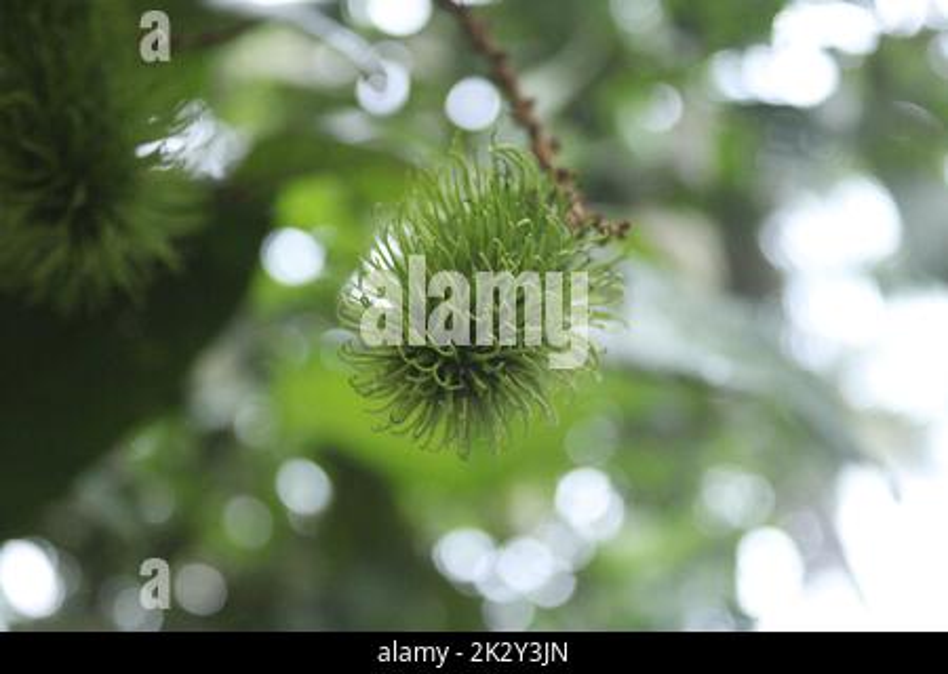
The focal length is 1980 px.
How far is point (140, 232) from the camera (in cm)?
43.5
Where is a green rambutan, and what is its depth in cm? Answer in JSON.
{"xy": [468, 247], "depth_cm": 36.1}
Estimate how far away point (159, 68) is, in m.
0.435
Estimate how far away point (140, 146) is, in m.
0.426
